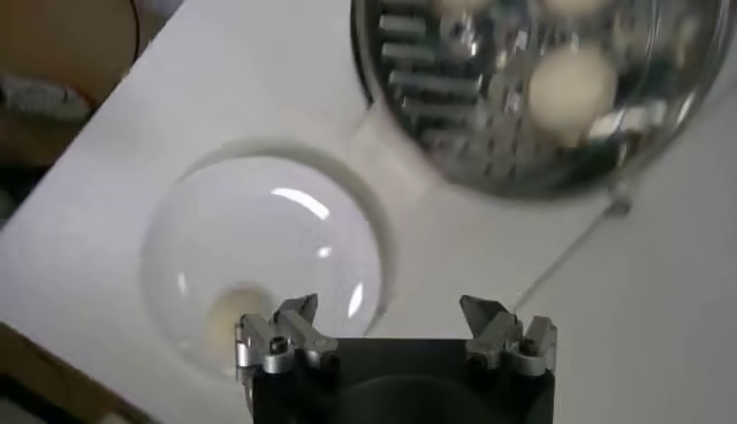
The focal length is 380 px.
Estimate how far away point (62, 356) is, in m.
0.508
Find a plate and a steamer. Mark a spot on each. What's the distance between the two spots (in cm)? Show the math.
Plate: at (278, 247), depth ≈ 50.8 cm
Steamer: at (392, 81), depth ≈ 34.9 cm
Difference across the image ≈ 21.8 cm
Depth difference = 50.8 − 34.9 = 15.9 cm
Distance = √(difference across the image² + depth difference²) = √(21.8² + 15.9²) = 27.0 cm
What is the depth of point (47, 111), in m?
1.072
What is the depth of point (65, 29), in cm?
103.6
